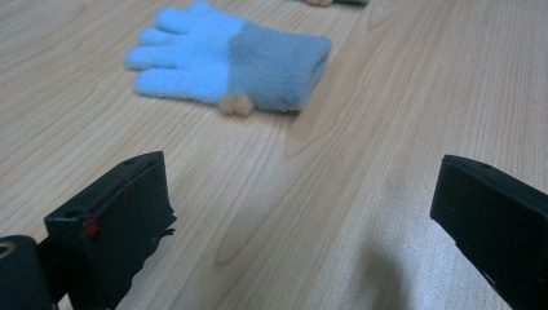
Query: how far away is the spot at pixel column 310, row 234 from the camera in this shot
Report lengths in centimeters.
Result: 11.7 centimeters.
Query: How far back from the lens is the spot at pixel column 415, row 191? Report lengths in centimeters.
Result: It's roughly 12.6 centimeters from the lens.
Query: How far is the spot at pixel column 310, row 234 from the spot at pixel column 415, row 191? Report lengths in centimeters.
Result: About 5.2 centimeters.
Query: Report the depth value at the spot at pixel column 415, row 96. Report lengths in centimeters.
Result: Estimated at 16.1 centimeters.
Query: closest to cam between the spot at pixel column 420, row 115 and the spot at pixel column 283, row 293?
Result: The spot at pixel column 283, row 293.
Query: Let me know the depth of the spot at pixel column 465, row 48. Report lengths in centimeters.
Result: 18.6 centimeters.
